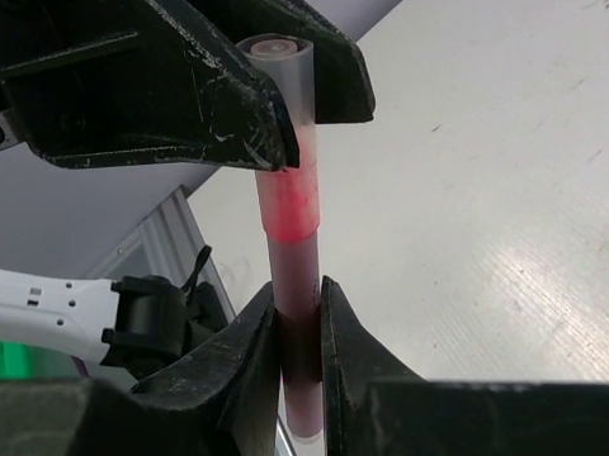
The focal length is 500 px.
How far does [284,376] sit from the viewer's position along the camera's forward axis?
0.424ft

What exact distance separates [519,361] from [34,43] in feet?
1.27

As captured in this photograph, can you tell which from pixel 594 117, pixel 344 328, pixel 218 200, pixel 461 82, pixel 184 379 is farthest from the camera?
pixel 218 200

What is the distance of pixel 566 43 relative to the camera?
0.50 meters

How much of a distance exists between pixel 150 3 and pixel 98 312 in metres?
0.40

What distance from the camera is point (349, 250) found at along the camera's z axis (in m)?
0.53

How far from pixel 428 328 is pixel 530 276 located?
9.9cm

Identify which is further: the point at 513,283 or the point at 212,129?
the point at 513,283

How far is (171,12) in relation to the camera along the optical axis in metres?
0.08

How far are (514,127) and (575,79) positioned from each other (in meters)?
0.07

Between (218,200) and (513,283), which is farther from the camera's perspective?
(218,200)

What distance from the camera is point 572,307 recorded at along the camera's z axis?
0.39 m

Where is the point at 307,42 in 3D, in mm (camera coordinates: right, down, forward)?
(1, -32, 85)

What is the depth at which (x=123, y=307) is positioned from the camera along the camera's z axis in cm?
45.5

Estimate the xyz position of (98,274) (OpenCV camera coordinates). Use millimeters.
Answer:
(-316, 71, 771)

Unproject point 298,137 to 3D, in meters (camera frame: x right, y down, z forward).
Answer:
(-0.001, -0.016, 0.088)

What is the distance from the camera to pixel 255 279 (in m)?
0.59

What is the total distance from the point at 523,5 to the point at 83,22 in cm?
57.4

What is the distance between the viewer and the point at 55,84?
0.12 meters

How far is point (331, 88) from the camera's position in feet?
0.32

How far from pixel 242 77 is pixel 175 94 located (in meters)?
0.02

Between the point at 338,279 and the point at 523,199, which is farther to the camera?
the point at 338,279

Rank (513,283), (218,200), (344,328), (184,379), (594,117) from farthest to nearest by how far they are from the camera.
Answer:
(218,200) → (594,117) → (513,283) → (344,328) → (184,379)
